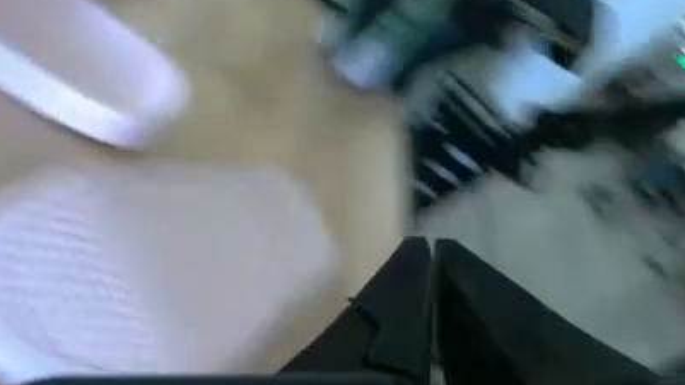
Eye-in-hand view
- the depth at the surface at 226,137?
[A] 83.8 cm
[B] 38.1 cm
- B
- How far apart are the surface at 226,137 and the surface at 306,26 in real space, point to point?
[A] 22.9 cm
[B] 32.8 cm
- A
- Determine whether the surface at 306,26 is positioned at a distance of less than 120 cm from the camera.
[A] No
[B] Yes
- B
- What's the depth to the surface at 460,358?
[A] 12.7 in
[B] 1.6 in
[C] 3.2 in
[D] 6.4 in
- C
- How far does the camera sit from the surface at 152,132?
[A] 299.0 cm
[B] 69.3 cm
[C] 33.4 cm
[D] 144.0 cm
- C
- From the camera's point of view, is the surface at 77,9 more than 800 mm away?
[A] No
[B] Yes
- A
